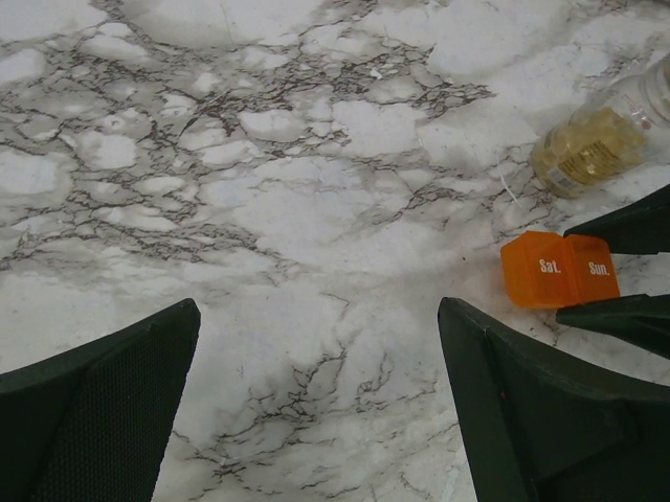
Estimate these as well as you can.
[request] how far from the small orange box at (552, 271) are the gripper tips right now
Answer in meters. Round it. Reply in plain English.
[reply] Around 0.13 metres, I'd say.
[request] Which side of the fingers is the jar on, and how far over, in meters? Round it. Reply in plain English.
[reply] Just about 0.16 metres to the right.
[request] Is the jar beyond where the jaws end up after a 0.06 metres advance along their pointing direction? Write 1 for yes and 0 for no.
[reply] 1
